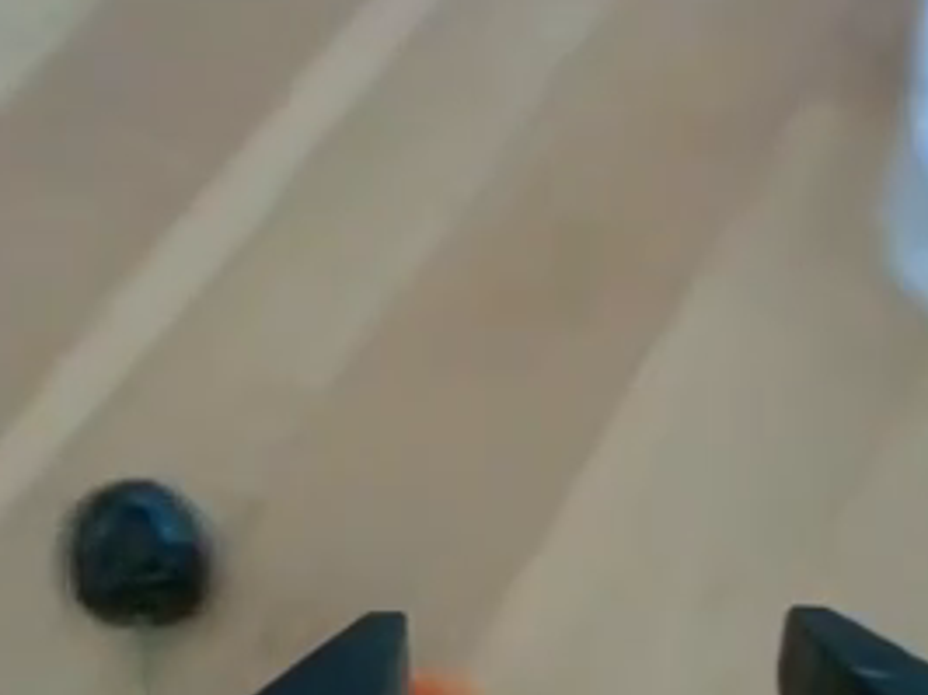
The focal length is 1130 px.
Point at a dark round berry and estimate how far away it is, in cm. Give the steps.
Position in the image: (134, 529)
Edge pixels: (68, 551), (211, 551)
Apparent size = 211 − 68 = 143 px
Physical size ≈ 2.2 cm
Depth = focal length × physical size ÷ apparent size = 1130 × 2.2 ÷ 143 = 17.4 cm
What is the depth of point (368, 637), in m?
0.097
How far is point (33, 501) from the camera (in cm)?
19.3
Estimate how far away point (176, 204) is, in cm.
21.8
